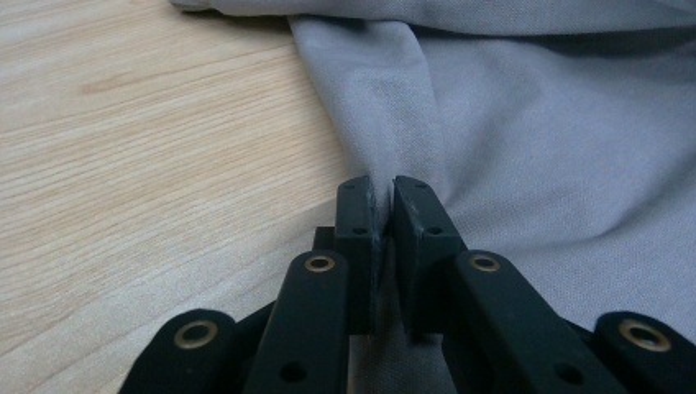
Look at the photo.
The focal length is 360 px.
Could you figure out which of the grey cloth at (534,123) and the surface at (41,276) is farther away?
grey cloth at (534,123)

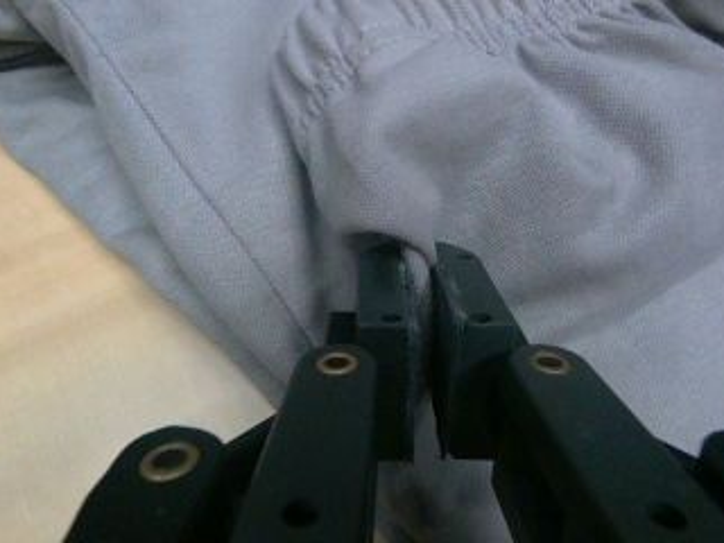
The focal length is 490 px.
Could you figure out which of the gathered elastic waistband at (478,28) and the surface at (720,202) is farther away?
gathered elastic waistband at (478,28)

